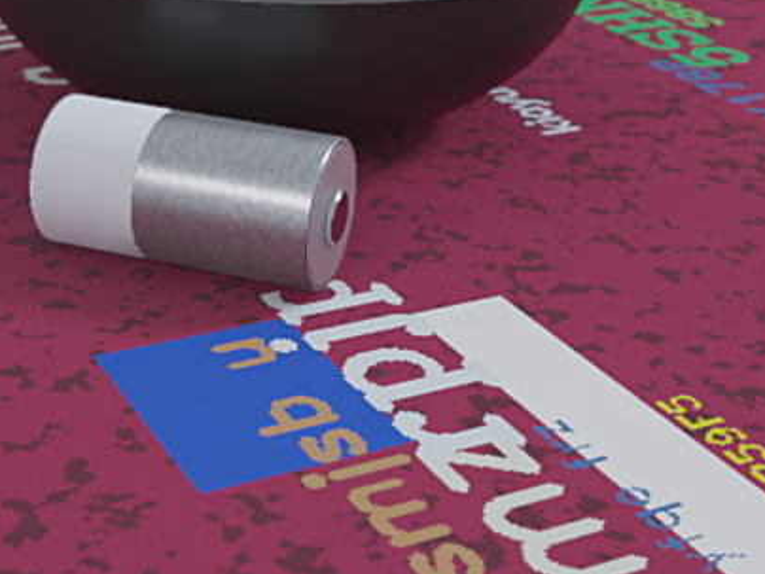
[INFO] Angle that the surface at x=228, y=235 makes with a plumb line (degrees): 4 deg
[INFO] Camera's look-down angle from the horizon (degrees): 26 deg
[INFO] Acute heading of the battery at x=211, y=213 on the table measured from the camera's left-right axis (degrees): 17 deg
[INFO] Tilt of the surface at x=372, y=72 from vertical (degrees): 25 deg
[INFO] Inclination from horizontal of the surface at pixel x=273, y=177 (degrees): 45 deg
